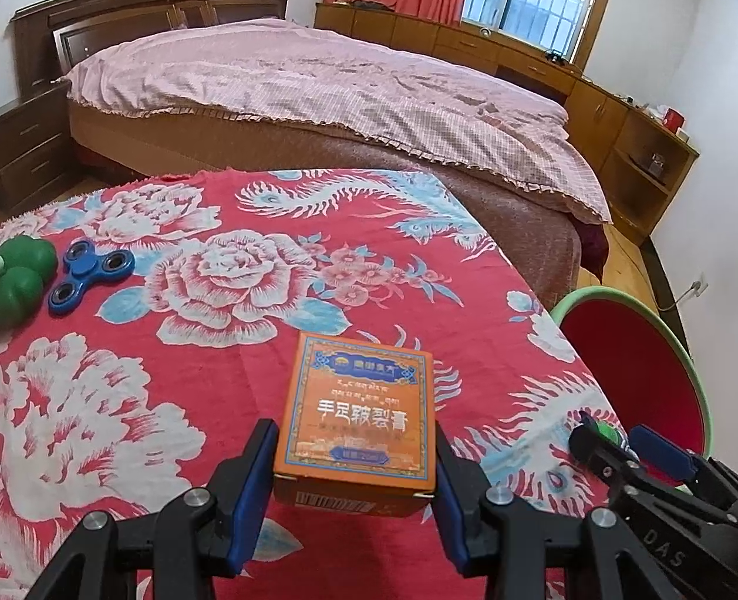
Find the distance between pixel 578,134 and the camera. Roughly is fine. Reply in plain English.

Pixel 578,134 has a depth from the camera of 220 centimetres.

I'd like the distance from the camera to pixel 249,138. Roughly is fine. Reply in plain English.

The distance from the camera to pixel 249,138 is 77 centimetres.

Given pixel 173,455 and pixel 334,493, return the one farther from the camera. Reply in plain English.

Checking pixel 173,455 against pixel 334,493, the farther from the camera turns out to be pixel 173,455.

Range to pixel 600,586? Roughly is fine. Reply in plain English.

Along the camera's viewing axis, pixel 600,586 is 4 centimetres out.

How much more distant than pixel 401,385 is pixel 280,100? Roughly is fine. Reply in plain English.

Along the depth axis, pixel 280,100 lies beyond pixel 401,385 by 66 centimetres.

